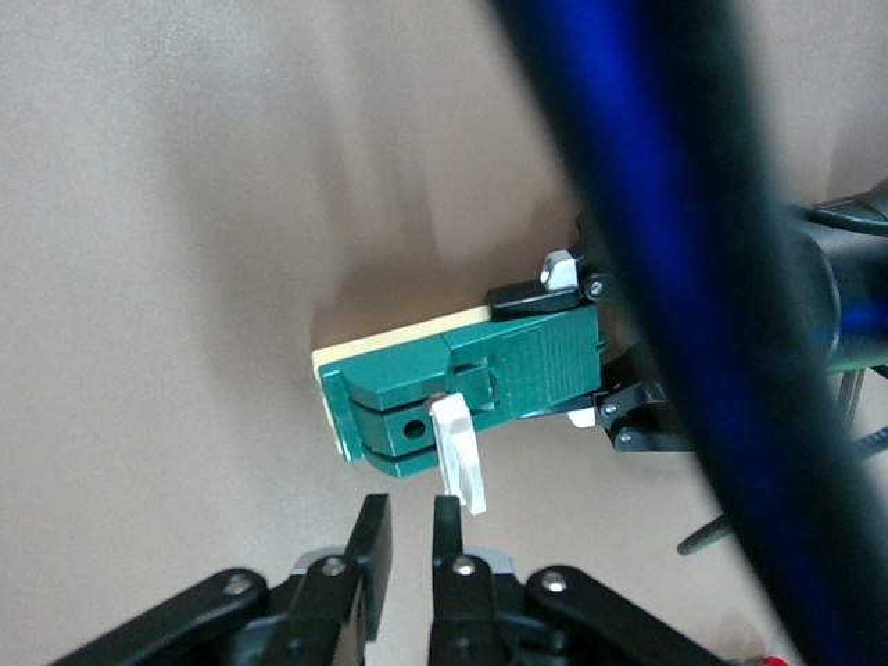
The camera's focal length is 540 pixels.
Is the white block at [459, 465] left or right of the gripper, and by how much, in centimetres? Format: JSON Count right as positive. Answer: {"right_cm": 1.6}
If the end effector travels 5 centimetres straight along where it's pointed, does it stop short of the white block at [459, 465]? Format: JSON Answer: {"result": false}
